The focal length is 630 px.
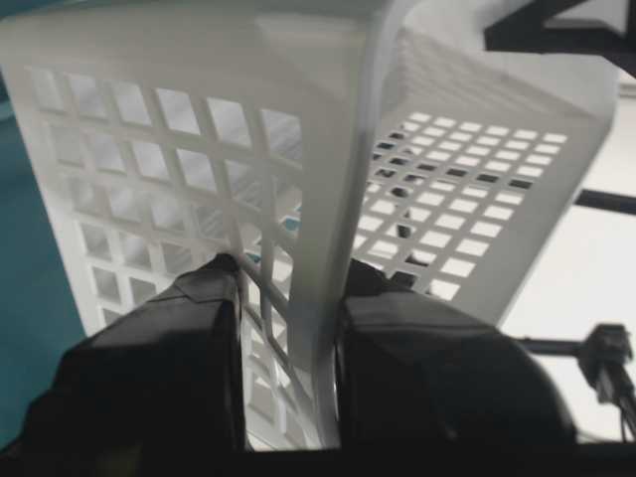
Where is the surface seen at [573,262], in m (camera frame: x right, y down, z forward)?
(0.506, 0.053, 1.194)

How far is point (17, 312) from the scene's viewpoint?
0.585 metres

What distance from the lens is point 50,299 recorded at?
2.006ft

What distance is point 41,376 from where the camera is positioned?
620 mm

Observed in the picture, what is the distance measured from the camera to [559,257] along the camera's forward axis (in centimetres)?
120.4

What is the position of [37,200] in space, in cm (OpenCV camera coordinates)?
(-25.0, -3.2, 58.6)

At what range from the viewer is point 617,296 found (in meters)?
1.152

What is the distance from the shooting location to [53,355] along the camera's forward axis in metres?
0.627

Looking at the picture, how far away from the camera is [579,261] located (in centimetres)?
118.8

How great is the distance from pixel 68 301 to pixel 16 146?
0.535 feet

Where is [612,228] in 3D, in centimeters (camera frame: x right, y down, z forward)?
(56.3, -1.2, 115.9)

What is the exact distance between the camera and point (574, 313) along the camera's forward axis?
1193 millimetres

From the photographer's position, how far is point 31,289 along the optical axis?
593 mm
